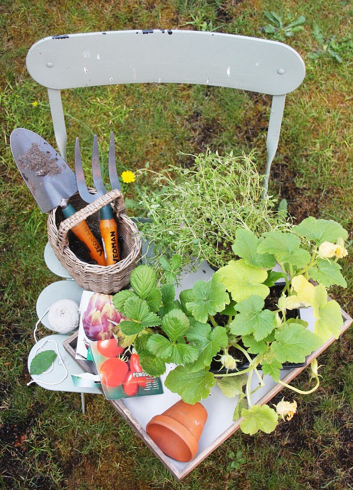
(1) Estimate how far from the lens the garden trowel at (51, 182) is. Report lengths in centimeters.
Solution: ~108.4 centimeters.
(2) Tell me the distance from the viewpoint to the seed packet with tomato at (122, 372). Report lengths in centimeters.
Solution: ~101.6 centimeters.
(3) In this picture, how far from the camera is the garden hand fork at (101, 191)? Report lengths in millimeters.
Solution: ~1088 millimeters.
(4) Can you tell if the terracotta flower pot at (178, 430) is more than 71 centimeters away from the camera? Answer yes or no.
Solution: Yes.
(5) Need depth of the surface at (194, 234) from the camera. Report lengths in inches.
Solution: ~40.0 inches.
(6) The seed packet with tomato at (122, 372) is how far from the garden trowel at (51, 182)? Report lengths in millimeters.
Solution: ~325 millimeters.
